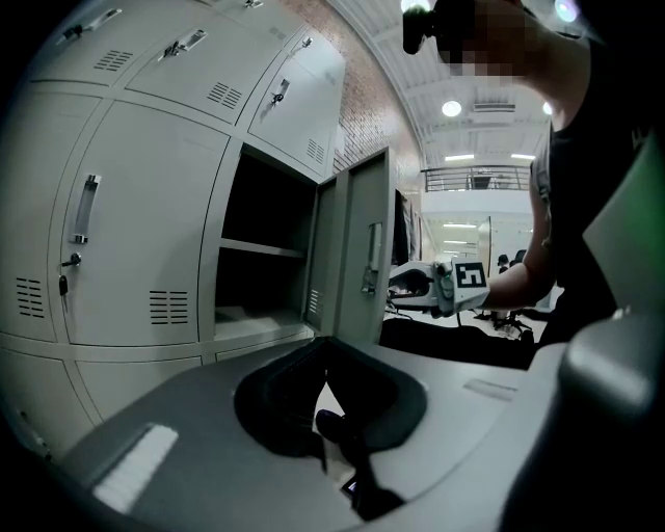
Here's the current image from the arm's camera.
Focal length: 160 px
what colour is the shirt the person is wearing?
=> black
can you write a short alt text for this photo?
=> a fisheye view of metal lockers with one standing open, and a person in dark clothes holding a gripper device on the right.
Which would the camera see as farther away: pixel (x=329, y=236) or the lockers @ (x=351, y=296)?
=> Pixel (x=329, y=236) is the farther one.
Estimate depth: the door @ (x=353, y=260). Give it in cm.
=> Around 29.2 cm.
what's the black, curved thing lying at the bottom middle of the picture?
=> it looks like a u-shaped neck pillow.
